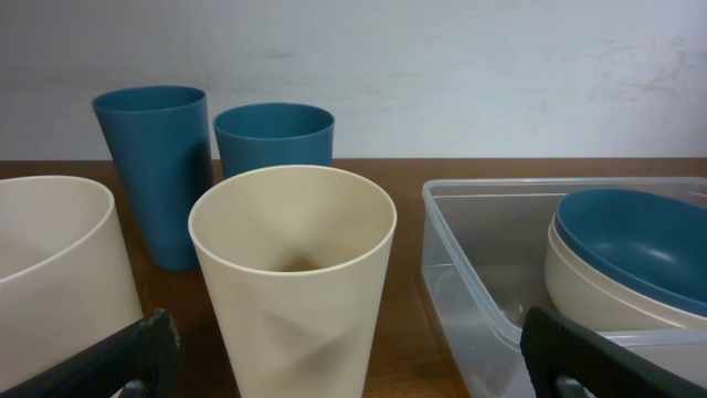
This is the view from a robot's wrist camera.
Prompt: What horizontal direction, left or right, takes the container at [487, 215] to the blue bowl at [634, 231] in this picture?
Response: right

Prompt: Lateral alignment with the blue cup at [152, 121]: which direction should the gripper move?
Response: left

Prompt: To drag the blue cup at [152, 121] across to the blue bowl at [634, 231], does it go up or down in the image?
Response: down

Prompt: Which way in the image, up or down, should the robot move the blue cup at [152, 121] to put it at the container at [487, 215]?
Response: down

